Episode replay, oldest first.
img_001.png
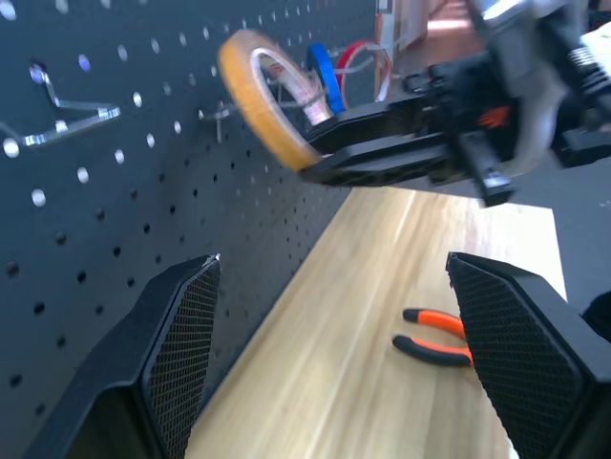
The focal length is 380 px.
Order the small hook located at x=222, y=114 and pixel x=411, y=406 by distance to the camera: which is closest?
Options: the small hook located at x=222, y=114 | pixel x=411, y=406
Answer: the small hook located at x=222, y=114
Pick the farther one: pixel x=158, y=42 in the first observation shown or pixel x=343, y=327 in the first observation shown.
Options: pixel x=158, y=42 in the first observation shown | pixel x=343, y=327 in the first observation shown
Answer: pixel x=343, y=327 in the first observation shown
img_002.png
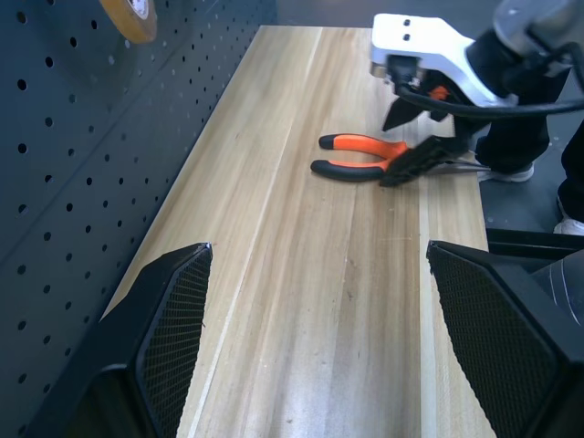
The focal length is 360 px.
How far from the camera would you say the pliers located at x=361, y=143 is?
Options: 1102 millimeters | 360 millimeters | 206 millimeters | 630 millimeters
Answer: 360 millimeters
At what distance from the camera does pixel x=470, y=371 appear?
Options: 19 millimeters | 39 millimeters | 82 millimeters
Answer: 82 millimeters
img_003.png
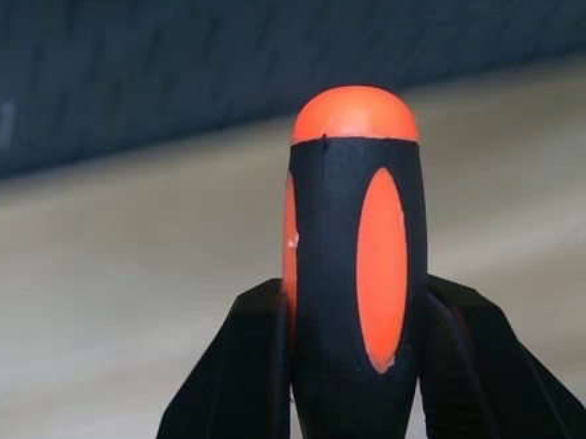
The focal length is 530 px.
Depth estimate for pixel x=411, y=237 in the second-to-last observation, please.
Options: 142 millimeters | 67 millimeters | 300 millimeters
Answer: 300 millimeters
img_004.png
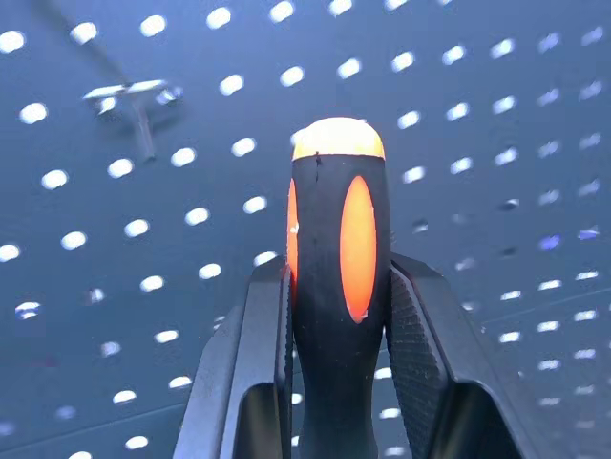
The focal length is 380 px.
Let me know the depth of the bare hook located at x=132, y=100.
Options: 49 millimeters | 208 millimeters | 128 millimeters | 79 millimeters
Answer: 128 millimeters
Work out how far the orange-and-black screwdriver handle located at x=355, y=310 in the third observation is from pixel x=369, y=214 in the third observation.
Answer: 14 millimeters
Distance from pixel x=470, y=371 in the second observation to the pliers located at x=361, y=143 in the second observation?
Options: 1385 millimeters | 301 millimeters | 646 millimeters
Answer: 301 millimeters
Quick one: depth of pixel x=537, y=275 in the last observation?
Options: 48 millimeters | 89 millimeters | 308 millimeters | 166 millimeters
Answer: 166 millimeters
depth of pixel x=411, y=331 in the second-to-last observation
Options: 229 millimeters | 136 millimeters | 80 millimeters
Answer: 80 millimeters
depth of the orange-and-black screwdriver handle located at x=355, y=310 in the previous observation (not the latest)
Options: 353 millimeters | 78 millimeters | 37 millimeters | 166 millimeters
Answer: 78 millimeters
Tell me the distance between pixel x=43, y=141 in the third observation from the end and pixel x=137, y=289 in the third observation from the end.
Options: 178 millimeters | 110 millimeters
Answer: 178 millimeters
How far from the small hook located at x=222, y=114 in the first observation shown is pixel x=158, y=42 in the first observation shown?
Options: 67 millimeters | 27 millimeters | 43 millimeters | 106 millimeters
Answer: 67 millimeters
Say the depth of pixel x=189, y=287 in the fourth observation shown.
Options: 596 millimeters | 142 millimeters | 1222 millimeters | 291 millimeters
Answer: 142 millimeters
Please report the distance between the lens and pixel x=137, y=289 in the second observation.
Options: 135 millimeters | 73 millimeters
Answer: 73 millimeters
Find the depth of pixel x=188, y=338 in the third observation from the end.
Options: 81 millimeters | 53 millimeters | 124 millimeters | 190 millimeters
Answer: 81 millimeters
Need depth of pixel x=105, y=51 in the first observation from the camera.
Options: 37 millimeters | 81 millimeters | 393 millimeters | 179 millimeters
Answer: 179 millimeters
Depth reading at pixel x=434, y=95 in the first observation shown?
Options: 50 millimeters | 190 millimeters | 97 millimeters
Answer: 190 millimeters
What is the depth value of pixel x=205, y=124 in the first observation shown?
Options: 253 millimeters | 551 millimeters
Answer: 253 millimeters
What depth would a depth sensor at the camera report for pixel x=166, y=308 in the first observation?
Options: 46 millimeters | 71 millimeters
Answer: 71 millimeters
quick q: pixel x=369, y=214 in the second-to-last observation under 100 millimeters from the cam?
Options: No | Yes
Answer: Yes
